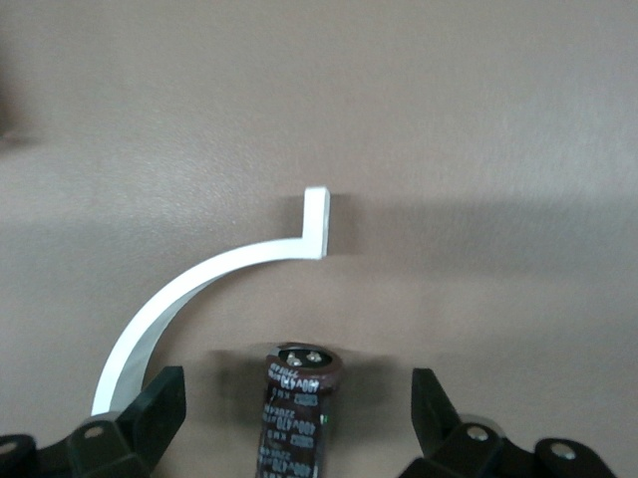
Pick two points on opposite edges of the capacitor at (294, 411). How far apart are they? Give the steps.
True size ≈ 2.4 cm
Opposite edges: (263, 409), (328, 414)
Apparent size = √((328 − 263)² + (414 − 409)²) = 65 px
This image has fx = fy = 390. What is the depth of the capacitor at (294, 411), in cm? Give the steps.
Depth = focal length × true size ÷ apparent size = 390 × 2.4 ÷ 65 = 14.4 cm
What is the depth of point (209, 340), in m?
0.166
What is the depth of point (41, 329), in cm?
17.0
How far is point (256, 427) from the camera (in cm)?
16.8
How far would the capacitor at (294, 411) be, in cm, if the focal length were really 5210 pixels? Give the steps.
Depth = focal length × true size ÷ apparent size = 5210 × 2.4 ÷ 65 = 192.4 cm
